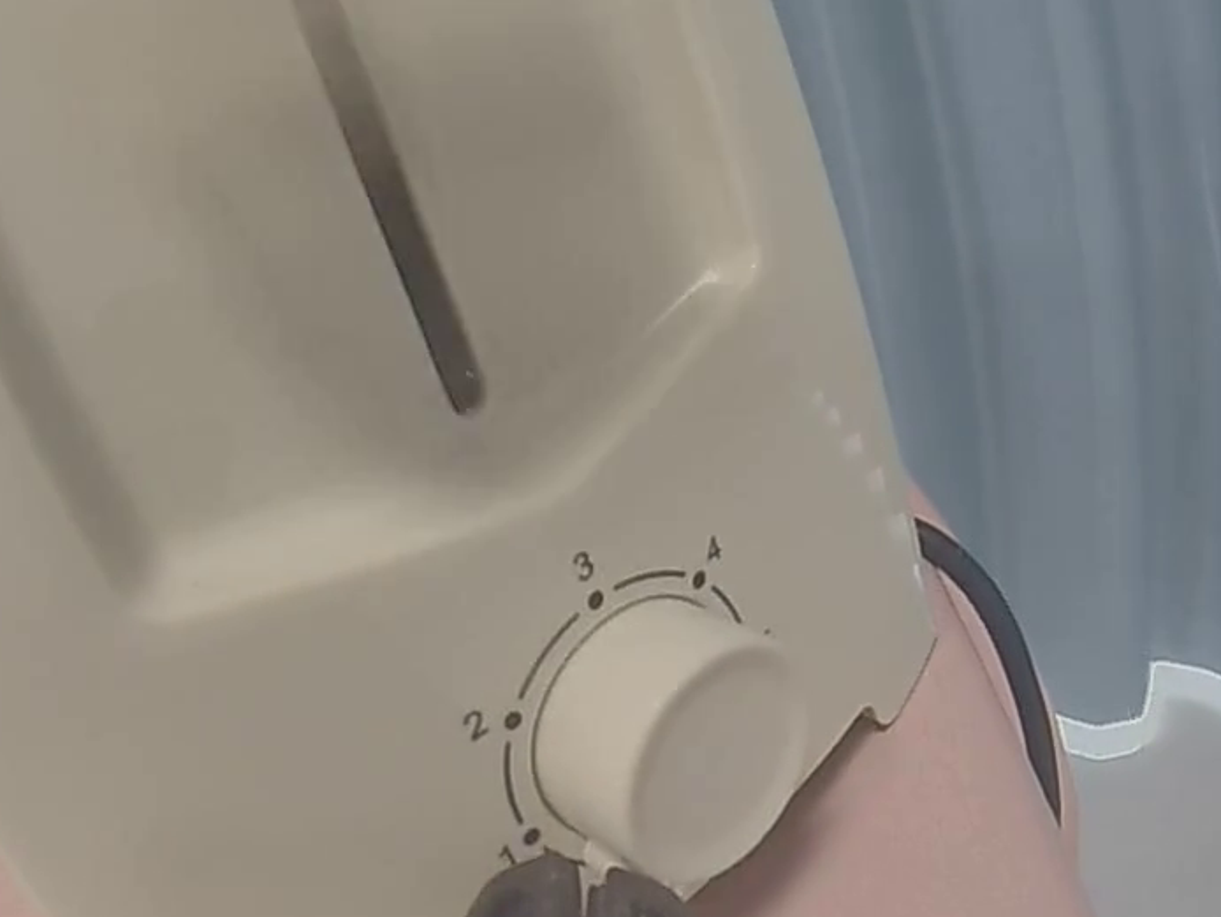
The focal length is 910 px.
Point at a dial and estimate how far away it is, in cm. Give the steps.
Pixel: (678, 738)
Edge pixels: (593, 845), (753, 633)
Size in pixels = sqrt((753 - 593)^2 + (845 - 633)^2) = 266 px
Physical size ≈ 2.7 cm
Distance from the camera = focal length * physical size / size in pixels = 910 * 2.7 / 266 = 9.2 cm
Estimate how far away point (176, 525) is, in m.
0.07
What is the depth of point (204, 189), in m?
0.07
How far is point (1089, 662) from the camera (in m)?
0.95
